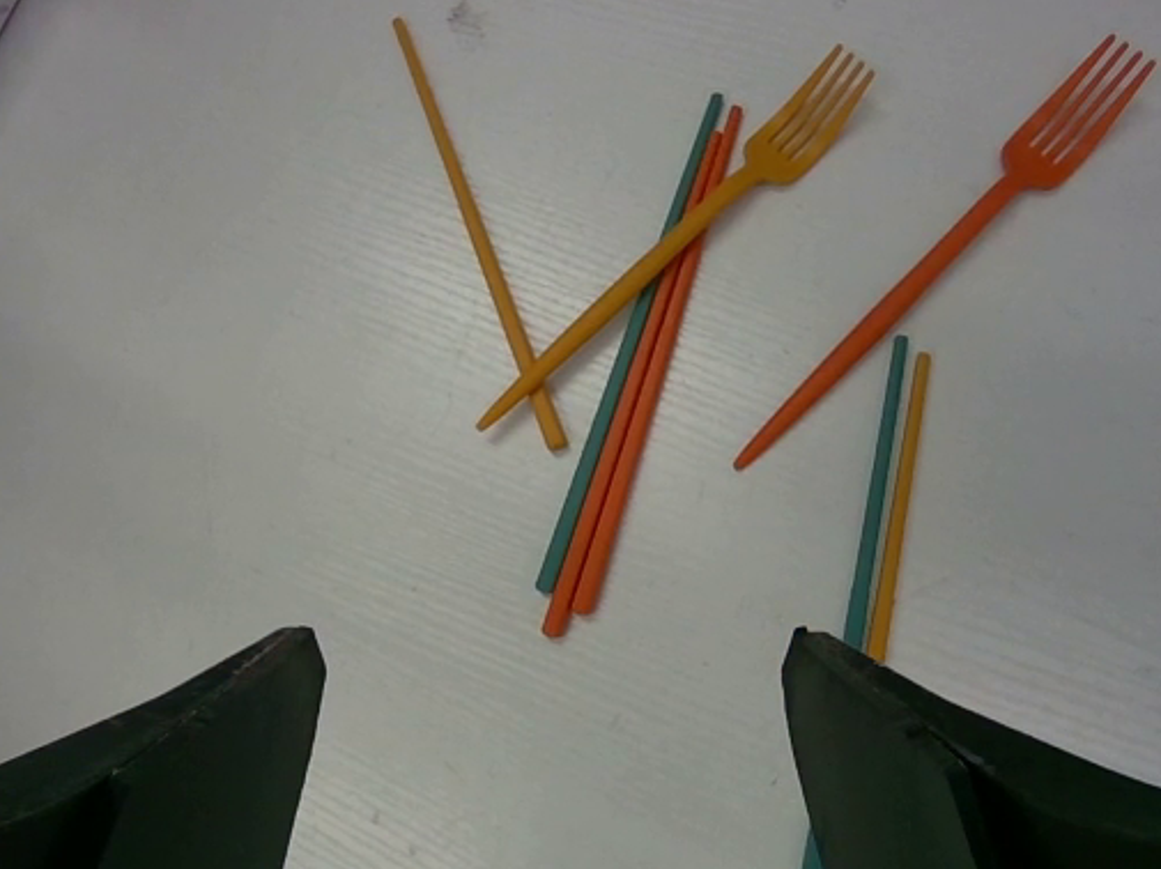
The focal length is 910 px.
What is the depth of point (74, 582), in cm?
35.9
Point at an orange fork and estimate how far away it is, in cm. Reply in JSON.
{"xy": [962, 233], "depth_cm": 29.1}
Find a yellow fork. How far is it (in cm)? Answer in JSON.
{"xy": [739, 189], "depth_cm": 30.8}
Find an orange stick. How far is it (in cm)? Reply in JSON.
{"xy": [472, 226], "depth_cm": 33.5}
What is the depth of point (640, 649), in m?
0.30
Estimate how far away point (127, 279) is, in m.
0.37
